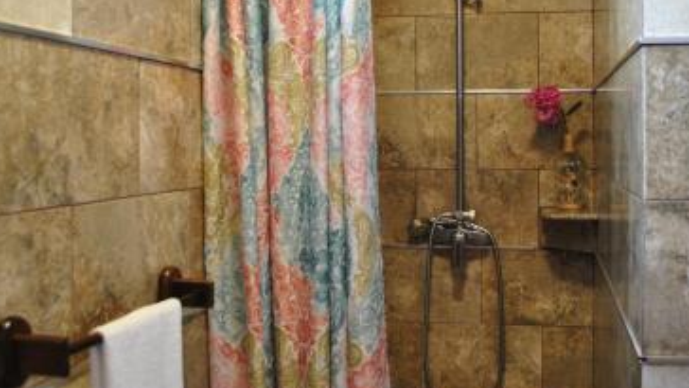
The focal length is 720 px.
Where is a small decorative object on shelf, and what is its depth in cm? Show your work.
Pixel: (568, 152)
Edges: (544, 86), (580, 209)
Span in the image = √((580 − 544)² + (209 − 86)²) = 128 px
Real span ≈ 37.6 cm
Depth = focal length × real span ÷ span in the image = 720 × 37.6 ÷ 128 = 211.5 cm
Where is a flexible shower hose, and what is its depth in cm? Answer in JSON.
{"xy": [428, 324], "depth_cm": 216.8}
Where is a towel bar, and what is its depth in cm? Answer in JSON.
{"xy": [59, 349], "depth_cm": 107.0}
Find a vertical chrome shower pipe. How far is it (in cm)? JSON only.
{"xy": [459, 57], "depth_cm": 214.2}
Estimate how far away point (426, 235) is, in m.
2.17
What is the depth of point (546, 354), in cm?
214.5
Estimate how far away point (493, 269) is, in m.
2.16
